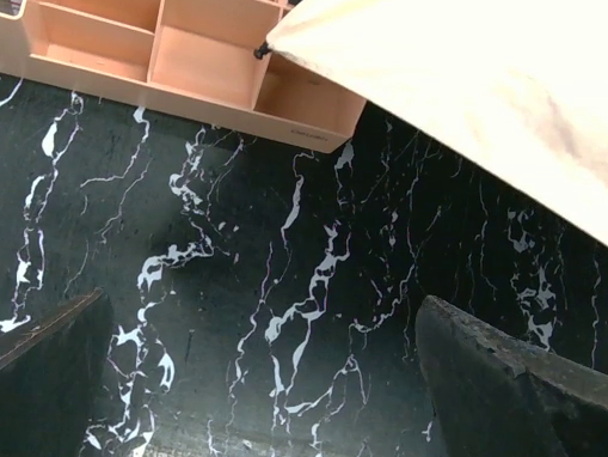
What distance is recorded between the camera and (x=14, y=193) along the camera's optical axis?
1.198 ft

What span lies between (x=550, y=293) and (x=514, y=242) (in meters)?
0.060

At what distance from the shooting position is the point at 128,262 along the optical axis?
38.3 cm

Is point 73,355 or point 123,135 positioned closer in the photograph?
point 73,355

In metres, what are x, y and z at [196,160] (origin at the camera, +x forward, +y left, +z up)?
(0.413, 0.087, 0.054)

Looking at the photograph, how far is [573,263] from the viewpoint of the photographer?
0.519m

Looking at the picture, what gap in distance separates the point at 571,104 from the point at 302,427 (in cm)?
34.2

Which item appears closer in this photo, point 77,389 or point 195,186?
point 77,389

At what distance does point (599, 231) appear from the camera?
0.124 m

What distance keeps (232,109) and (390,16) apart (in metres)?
0.259

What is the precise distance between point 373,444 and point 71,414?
13.90 inches

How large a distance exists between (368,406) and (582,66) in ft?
1.154

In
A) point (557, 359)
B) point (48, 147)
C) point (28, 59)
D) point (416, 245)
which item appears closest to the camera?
point (557, 359)

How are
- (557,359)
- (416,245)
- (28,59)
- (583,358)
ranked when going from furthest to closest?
1. (583,358)
2. (416,245)
3. (28,59)
4. (557,359)

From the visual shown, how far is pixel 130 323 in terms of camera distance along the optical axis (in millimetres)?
377

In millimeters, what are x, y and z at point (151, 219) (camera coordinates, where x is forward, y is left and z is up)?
(394, 119, 7)

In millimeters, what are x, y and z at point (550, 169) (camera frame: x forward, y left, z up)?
(128, -59, 14)

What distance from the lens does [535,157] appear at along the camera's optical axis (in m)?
0.130

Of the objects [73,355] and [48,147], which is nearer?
[73,355]

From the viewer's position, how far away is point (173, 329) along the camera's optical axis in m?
0.386

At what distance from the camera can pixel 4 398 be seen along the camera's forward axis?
0.085 metres

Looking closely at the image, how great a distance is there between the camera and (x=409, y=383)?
17.38 inches

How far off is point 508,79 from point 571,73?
1.4 centimetres
